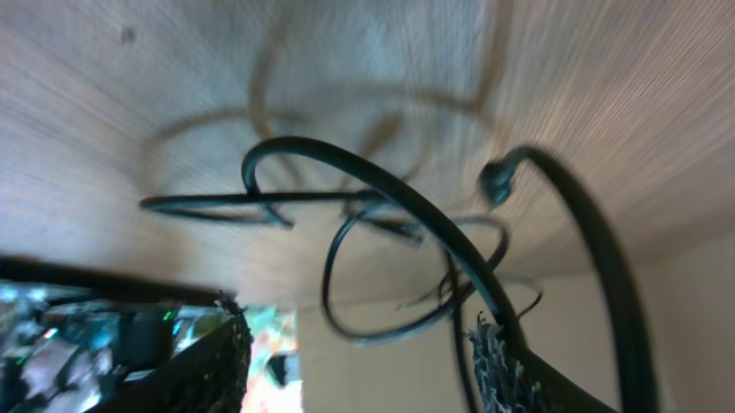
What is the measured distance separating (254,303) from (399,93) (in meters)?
0.65

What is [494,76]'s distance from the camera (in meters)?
0.14

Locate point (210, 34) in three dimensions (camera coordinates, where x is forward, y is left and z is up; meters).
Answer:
(0.106, 0.045, 0.050)

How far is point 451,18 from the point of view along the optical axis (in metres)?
0.11

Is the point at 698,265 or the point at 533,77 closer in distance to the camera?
the point at 533,77

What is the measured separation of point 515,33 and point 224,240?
0.838 feet

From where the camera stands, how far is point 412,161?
200 mm

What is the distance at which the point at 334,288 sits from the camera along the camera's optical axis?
62.4cm

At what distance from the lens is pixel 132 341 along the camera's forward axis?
16.01 inches

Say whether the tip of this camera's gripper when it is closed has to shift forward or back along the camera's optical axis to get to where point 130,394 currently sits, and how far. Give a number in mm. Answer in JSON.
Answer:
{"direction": "back", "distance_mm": 37}

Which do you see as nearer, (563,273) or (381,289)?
(381,289)

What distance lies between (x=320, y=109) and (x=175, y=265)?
287mm

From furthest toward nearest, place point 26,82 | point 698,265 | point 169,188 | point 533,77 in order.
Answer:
point 698,265
point 169,188
point 533,77
point 26,82

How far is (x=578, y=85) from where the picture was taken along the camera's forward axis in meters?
0.15

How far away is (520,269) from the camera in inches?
25.44

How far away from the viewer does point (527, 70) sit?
5.41 inches

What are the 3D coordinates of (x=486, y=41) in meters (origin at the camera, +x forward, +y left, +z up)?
(0.121, -0.039, 0.054)

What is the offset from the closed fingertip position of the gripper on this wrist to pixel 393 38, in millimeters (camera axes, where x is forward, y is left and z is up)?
(20, -9, 86)

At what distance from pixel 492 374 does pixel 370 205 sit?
0.578ft

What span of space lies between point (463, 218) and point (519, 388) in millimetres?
248

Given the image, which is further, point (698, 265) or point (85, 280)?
point (698, 265)

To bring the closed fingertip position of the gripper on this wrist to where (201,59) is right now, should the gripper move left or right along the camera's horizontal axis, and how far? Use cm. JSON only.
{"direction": "left", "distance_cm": 5.1}

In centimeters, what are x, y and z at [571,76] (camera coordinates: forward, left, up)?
(14.3, -7.9, 5.1)

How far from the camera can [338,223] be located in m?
0.29

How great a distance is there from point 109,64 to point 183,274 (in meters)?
0.33

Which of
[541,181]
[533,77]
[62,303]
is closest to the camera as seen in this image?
[533,77]

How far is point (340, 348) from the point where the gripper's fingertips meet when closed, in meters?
0.88
